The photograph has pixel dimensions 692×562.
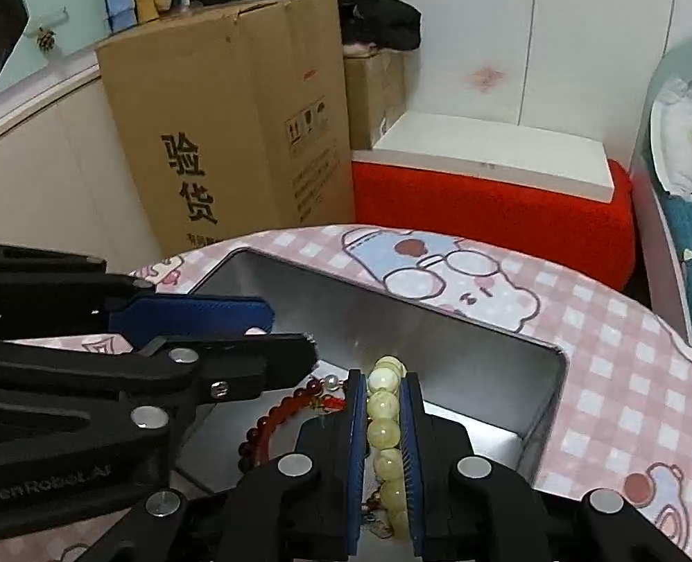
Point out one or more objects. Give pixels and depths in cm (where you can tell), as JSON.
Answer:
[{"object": "pale yellow-green bead bracelet", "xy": [385, 416]}, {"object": "silver metal tin", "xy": [520, 375], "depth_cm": 14.7}, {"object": "cardboard box", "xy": [236, 118], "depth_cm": 69.9}, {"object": "dark red bead bracelet", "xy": [270, 430]}, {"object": "red stool", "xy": [492, 215], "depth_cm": 100.8}]

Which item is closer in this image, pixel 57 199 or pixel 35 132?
pixel 35 132

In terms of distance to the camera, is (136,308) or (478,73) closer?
(136,308)

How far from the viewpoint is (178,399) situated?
3.31 inches

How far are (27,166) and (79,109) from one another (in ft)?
0.568

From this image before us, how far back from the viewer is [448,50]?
110.6 cm

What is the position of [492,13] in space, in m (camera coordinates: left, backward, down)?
(-0.394, -0.977, -0.748)

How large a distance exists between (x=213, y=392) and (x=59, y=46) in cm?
104.9

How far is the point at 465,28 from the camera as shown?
40.87 inches

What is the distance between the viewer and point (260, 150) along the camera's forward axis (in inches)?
28.64

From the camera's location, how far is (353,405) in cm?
10.0

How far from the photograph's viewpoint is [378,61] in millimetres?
984

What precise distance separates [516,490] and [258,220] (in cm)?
82.4

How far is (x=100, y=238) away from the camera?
0.918 meters

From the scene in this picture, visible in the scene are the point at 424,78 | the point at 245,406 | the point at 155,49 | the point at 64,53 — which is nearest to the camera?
the point at 245,406

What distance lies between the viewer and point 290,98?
2.400ft

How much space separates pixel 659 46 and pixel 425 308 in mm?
1229

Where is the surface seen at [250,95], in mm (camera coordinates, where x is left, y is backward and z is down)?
(161, -653, -305)
